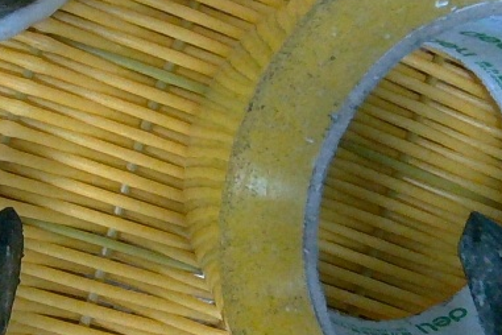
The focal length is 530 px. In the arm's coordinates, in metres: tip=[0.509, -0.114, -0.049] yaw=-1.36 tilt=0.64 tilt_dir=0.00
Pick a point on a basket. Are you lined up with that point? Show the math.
Basket: at (74, 123)
Going straight down, the gripper lands at: (242, 229)
Error right in the picture ~ -0.034 m
Error up in the picture ~ 0.024 m
Picture right, in the arm's axes = (cos(yaw), sin(yaw)) = (cos(-1.36), sin(-1.36)) = (0.209, -0.978)
Picture up, in the arm's axes = (-sin(yaw), cos(yaw)) = (0.978, 0.209)
Move = error right * picture right + error up * picture up = -0.034 * (0.209, -0.978) + 0.024 * (0.978, 0.209) = (0.016, 0.038) m
New position = tip + move = (0.509, -0.114) + (0.016, 0.038) = (0.525, -0.076) m
Length of the move = sqrt(0.016**2 + 0.038**2) = 0.041 m
Lined up (within 0.02 m)? 0.041 >= 0.02, so no
